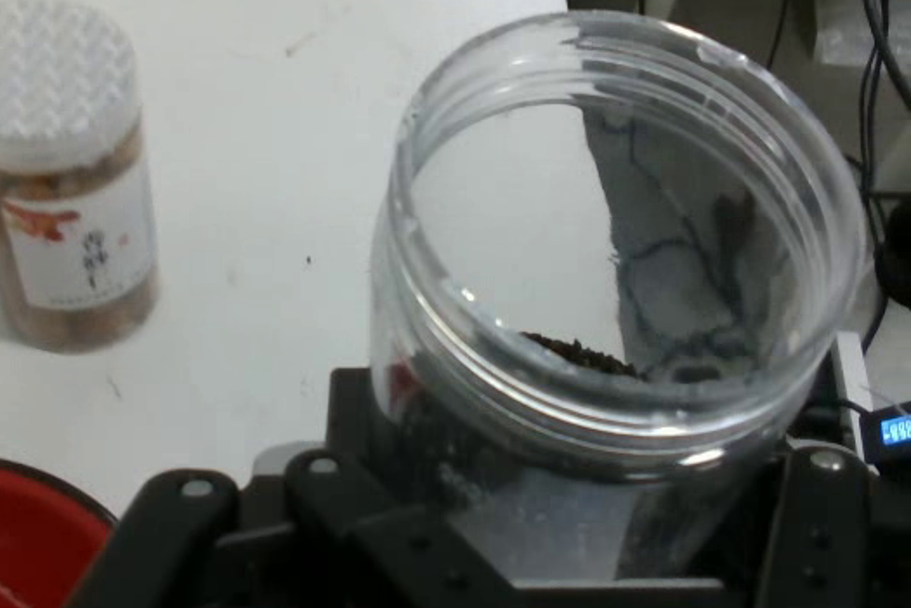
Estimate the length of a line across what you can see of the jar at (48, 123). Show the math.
Actual span ≈ 13.1 cm
Edges: (9, 0), (117, 339)
Apparent span = √((117 - 9)² + (339 - 0)²) = 356 px
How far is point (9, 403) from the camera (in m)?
0.396
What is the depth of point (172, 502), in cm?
13.6
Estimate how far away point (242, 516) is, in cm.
14.2
